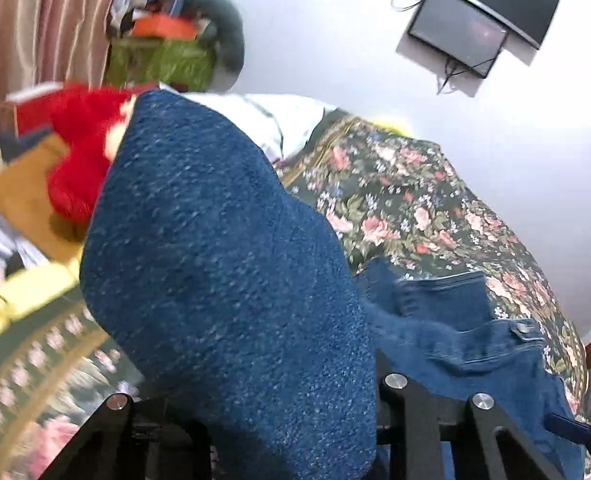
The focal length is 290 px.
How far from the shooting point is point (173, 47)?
99.6cm

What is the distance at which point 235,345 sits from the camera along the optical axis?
53 mm

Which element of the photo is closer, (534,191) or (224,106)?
(224,106)

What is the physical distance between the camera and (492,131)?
1.092 meters

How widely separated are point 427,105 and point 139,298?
4.714 ft

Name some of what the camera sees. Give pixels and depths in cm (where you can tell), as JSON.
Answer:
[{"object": "red plush toy", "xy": [81, 155], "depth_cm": 28.5}, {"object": "striped curtain", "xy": [0, 50]}]

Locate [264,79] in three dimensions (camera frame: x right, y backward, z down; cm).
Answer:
(-16.4, -135.5, -83.4)

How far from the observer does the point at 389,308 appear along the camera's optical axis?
26.5 centimetres

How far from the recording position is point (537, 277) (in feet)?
1.588

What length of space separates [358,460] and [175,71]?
1.448m

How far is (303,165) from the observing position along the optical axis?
48.2 centimetres

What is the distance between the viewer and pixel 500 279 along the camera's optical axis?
1.243 ft

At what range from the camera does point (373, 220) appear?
1.489 ft

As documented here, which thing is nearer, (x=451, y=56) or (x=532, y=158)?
(x=451, y=56)

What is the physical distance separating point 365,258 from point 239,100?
0.459m

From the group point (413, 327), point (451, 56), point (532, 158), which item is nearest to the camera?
point (413, 327)

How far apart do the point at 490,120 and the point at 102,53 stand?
1.902 meters

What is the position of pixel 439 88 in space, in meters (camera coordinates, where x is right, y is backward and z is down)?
(0.656, -1.095, -0.705)
